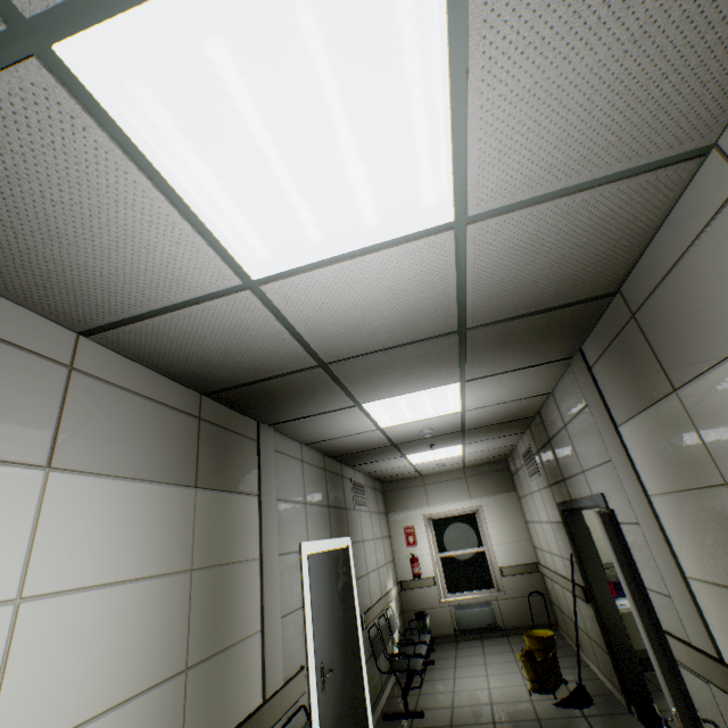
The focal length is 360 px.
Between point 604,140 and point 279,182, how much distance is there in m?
1.19

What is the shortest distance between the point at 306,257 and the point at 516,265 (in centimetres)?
110

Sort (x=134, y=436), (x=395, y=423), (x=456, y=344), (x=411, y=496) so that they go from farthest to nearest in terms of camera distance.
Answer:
(x=411, y=496) → (x=395, y=423) → (x=456, y=344) → (x=134, y=436)

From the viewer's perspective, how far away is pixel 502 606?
295 inches

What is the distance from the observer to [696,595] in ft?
7.47

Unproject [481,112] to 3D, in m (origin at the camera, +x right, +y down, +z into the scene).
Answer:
(0.38, -0.81, 1.17)

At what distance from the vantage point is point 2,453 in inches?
57.7

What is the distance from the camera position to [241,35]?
35.8 inches

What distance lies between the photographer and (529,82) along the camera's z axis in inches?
43.6

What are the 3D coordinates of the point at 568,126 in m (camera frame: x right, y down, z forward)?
(0.70, -0.82, 1.25)

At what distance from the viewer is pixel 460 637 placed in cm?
744

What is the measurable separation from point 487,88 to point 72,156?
128 cm

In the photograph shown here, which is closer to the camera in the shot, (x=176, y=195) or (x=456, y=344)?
(x=176, y=195)

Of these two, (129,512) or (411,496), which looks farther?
(411,496)

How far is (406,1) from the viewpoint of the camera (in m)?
0.90

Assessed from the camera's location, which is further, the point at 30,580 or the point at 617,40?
the point at 30,580

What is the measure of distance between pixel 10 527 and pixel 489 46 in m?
2.35

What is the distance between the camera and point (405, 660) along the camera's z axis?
530 centimetres

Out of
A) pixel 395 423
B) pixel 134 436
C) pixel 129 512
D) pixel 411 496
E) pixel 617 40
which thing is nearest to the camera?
pixel 617 40

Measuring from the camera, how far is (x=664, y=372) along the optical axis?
206 centimetres

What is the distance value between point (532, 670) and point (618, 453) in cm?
376

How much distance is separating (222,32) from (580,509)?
488cm

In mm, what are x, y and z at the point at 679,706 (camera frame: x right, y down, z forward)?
(1604, 1743, 1850)
